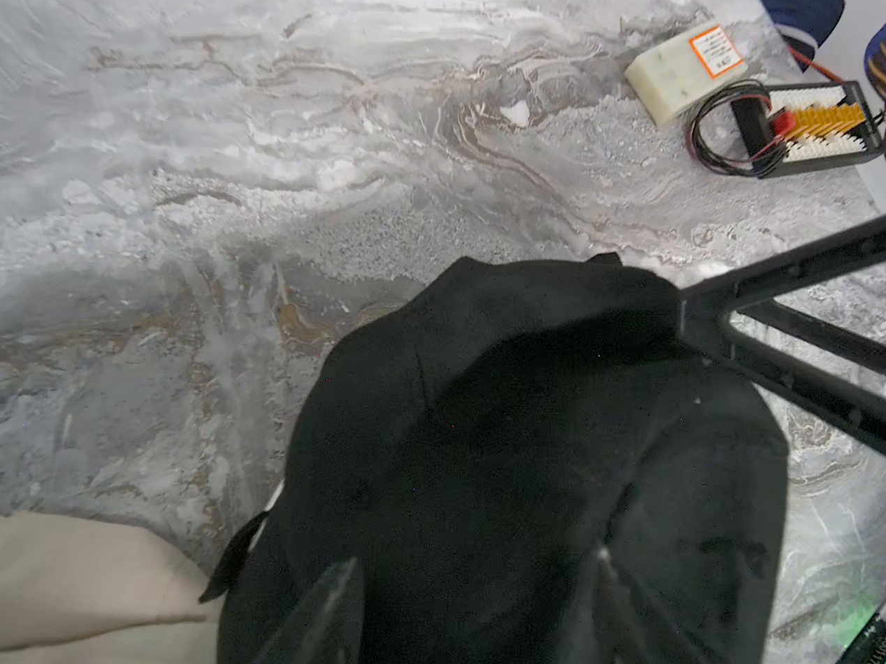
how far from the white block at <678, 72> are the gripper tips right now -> From the fingertips, the distance to the white block at <678, 72> comes to 14.6in.
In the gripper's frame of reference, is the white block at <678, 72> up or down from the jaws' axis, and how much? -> The TCP, moving up or down in gripper coordinates to center on the white block at <678, 72>, needs to go 3.5in up.
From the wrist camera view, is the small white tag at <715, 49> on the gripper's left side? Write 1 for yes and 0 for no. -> 0
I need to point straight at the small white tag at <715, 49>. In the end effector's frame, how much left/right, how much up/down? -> The sideways and vertical offset from the gripper's axis to the small white tag at <715, 49> is 7.3in to the right and 4.1in up.
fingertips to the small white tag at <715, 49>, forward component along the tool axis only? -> The approach depth from the fingertips to the small white tag at <715, 49> is about 14.0in.
